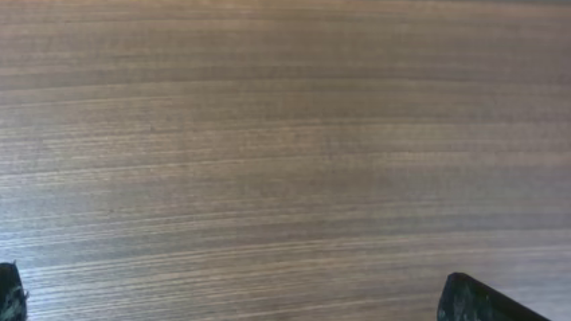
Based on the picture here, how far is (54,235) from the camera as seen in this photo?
283 millimetres

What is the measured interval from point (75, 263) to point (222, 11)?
0.246 m

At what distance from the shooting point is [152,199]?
306 millimetres

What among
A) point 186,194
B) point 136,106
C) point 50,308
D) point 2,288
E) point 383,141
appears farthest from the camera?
point 383,141

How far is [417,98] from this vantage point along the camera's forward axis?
0.386 metres

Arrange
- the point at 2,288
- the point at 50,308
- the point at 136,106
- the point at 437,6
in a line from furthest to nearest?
the point at 437,6, the point at 136,106, the point at 50,308, the point at 2,288

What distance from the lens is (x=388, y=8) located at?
16.73 inches

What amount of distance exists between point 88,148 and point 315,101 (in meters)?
0.184

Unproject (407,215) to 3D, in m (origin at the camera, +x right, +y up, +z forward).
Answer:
(0.090, -0.041, 0.339)

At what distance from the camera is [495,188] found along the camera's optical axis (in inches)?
14.29

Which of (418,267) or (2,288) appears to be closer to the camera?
(2,288)

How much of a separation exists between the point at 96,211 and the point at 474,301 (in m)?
0.267

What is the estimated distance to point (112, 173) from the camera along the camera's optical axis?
30.8 centimetres

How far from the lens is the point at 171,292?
28.4cm

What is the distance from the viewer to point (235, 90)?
356mm

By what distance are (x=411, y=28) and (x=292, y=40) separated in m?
0.118

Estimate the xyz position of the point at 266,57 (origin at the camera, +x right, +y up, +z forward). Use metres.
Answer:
(-0.017, 0.090, 0.376)

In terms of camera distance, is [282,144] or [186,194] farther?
[282,144]

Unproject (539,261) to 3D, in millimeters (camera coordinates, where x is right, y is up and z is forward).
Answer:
(185, -73, 344)

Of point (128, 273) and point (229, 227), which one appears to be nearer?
point (128, 273)

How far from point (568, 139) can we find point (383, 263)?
21.0 centimetres

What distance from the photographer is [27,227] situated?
282 millimetres

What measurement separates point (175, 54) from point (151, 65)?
0.023 metres
